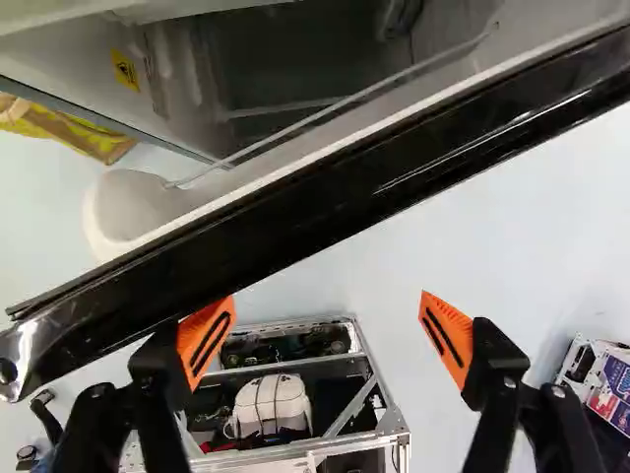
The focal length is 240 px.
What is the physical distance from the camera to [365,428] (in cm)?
49.2

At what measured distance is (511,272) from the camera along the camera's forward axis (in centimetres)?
101.7

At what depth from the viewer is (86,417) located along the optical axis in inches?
3.52

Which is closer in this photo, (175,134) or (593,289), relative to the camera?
(175,134)

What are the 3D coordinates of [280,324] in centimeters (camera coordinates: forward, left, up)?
(91.3, 17.1, -30.2)

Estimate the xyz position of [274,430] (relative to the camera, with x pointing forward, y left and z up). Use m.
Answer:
(0.526, 0.113, -0.412)

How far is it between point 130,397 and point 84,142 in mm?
973

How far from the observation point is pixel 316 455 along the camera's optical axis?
427 mm

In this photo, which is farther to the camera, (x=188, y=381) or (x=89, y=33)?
(x=89, y=33)

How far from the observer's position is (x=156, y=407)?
95 millimetres

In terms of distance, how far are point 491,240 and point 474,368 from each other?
1076 mm

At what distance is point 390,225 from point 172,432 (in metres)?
0.920

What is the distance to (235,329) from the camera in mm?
904

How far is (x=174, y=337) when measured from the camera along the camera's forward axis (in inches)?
5.05

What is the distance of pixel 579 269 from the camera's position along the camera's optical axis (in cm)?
104.1

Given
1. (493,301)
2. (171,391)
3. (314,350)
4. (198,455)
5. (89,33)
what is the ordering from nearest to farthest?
(171,391), (89,33), (198,455), (314,350), (493,301)

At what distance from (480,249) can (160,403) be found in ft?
3.773
